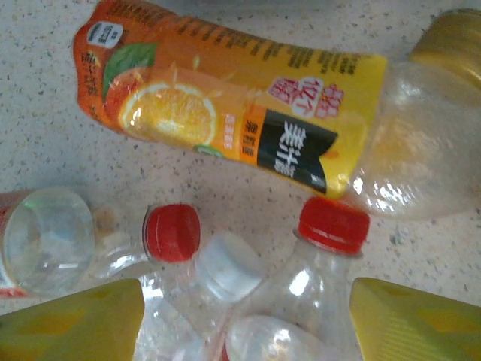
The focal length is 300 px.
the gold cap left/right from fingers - 0.079 metres to the right
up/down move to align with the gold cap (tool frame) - 0.070 metres up
